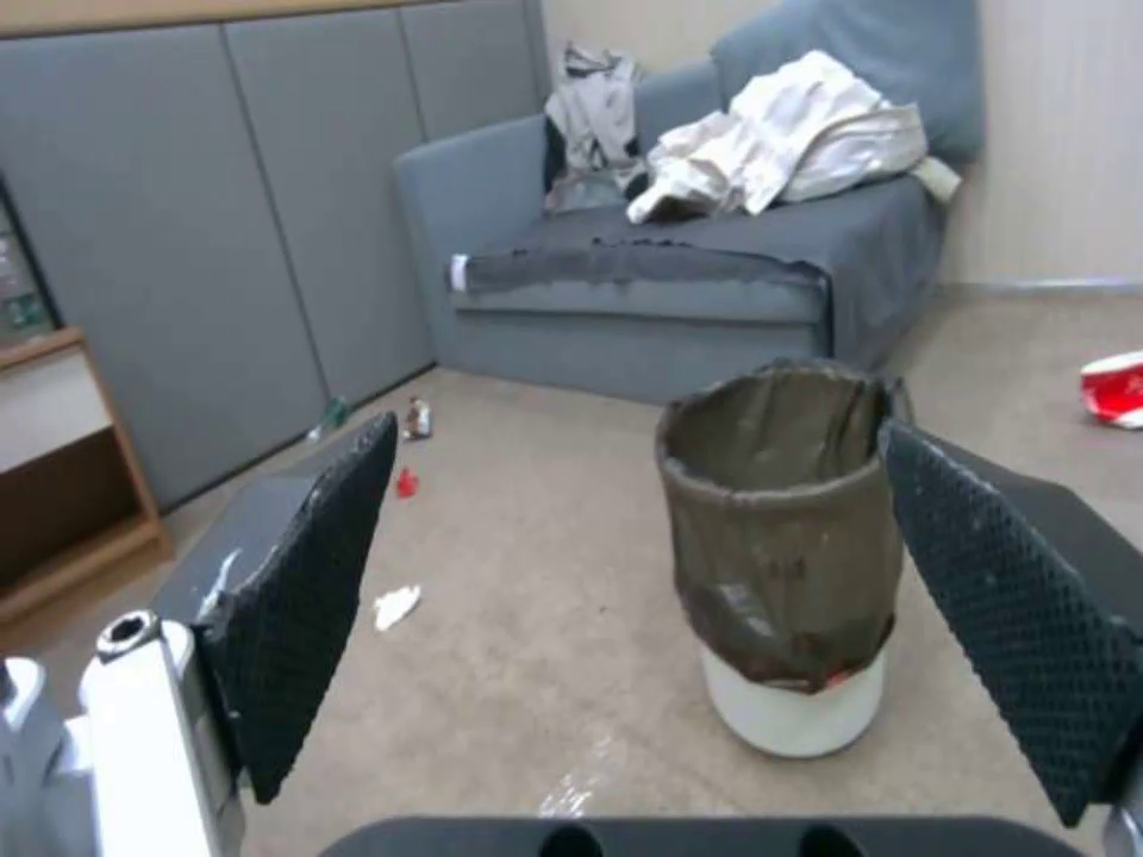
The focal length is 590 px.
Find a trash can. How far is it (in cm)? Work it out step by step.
Pixel: (784, 531)
Edges: (674, 554), (901, 561)
Span in pixels = √((901 - 674)² + (561 - 554)²) = 227 px
Real span ≈ 21.6 cm
Depth = focal length × real span / span in pixels = 590 × 21.6 / 227 = 56.1 cm
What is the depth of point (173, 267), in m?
1.585
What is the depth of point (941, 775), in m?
0.567
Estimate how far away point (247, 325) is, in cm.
172.8
